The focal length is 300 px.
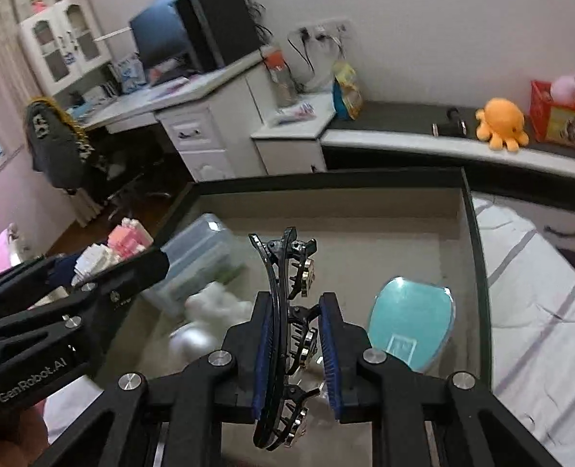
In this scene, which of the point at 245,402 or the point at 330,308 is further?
the point at 330,308

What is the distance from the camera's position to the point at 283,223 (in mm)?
307

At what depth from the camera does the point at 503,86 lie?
826 millimetres

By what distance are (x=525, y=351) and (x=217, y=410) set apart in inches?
8.15

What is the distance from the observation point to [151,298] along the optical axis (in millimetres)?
226

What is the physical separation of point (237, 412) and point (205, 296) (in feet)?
0.48

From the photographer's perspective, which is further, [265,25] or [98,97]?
[98,97]

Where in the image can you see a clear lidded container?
(198, 254)

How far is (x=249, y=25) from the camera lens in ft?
3.49

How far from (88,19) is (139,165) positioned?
1384 millimetres

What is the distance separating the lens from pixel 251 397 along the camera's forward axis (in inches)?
2.60

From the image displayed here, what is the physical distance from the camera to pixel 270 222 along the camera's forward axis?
312 millimetres

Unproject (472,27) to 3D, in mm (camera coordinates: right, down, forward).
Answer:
(677, -756, 732)

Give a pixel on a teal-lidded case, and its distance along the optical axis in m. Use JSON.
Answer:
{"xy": [413, 322], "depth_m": 0.162}

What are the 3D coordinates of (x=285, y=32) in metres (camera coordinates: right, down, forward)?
(-0.013, -0.909, 1.126)

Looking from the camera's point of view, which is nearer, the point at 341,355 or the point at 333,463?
the point at 341,355

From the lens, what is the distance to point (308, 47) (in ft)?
3.69

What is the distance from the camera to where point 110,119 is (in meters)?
1.30

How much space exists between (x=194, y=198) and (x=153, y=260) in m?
0.20
